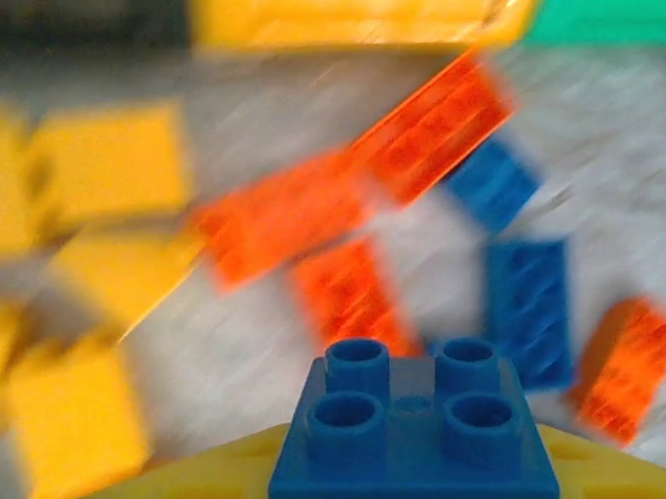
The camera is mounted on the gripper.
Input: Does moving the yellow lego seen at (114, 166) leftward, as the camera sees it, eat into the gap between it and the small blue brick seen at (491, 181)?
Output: no
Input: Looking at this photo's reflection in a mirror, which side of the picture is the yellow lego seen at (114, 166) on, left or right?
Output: right
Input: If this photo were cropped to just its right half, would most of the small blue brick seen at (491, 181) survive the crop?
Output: yes
